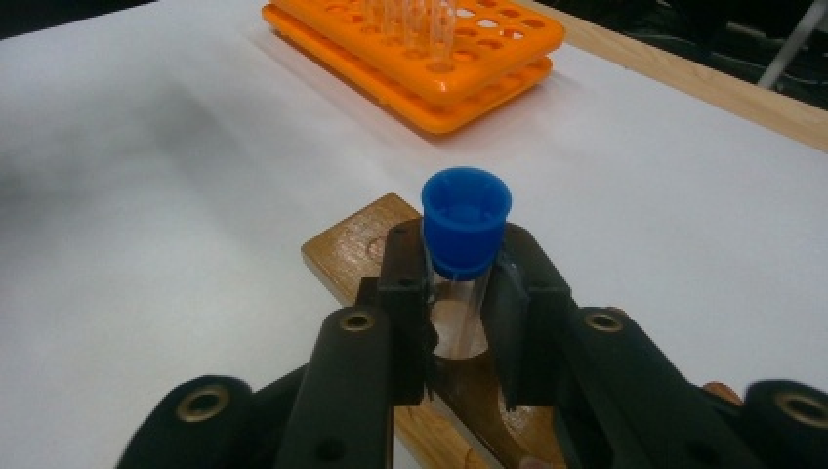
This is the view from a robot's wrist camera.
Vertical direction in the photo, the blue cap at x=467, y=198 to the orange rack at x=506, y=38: up.
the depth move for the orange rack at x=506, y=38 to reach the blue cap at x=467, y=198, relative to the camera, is closer
